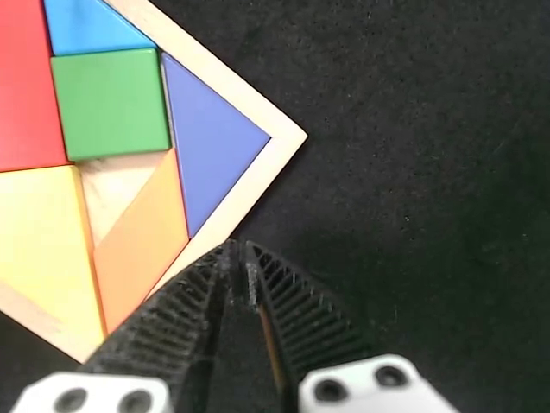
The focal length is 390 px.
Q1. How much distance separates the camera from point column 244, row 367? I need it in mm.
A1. Looks like 163 mm.

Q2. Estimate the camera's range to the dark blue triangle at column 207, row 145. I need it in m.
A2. Somewhere near 0.147 m.

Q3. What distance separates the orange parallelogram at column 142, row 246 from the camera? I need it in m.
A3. About 0.149 m from the camera.

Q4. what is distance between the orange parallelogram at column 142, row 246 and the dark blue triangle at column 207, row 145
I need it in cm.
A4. They're about 4.6 cm apart.

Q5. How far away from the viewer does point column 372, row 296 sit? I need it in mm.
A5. 163 mm or so.

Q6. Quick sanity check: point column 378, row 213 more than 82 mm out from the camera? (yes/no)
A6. Yes

